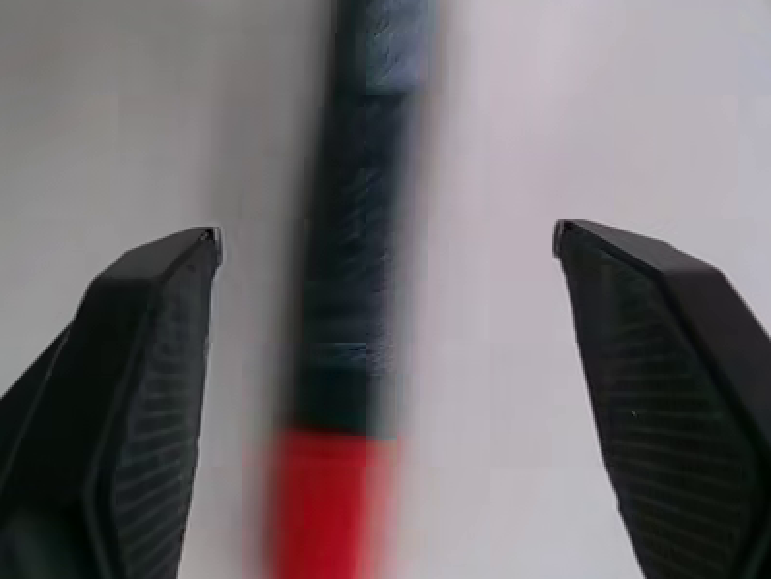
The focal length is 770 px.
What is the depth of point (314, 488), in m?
0.14
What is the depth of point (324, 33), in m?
0.16
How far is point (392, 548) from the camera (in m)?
0.14
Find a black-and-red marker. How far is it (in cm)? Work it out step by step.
Pixel: (338, 438)
Edge pixels: (306, 259), (394, 270)
Span in the image = sqrt((394 - 306)^2 + (270 - 259)^2) = 89 px
Physical span ≈ 1.7 cm
Depth = focal length * physical span / span in the image = 770 * 1.7 / 89 = 14.7 cm
